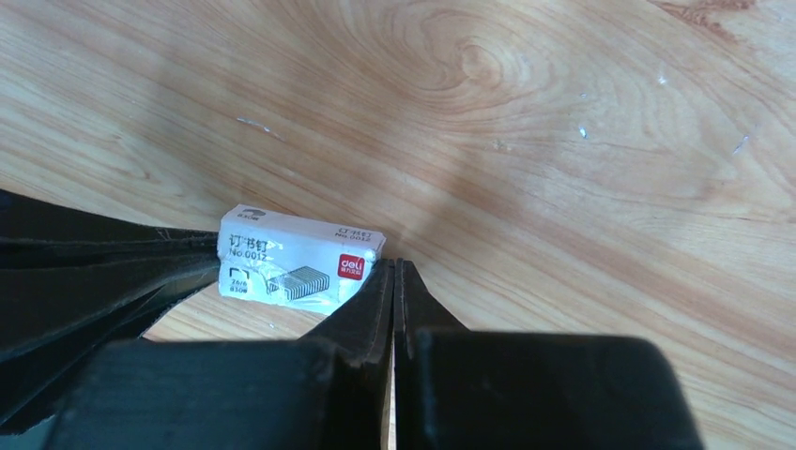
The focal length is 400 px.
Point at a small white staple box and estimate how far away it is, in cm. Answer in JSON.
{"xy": [297, 260], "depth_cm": 13.6}
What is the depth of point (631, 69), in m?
0.119
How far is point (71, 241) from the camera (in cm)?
9.8
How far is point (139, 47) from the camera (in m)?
0.141
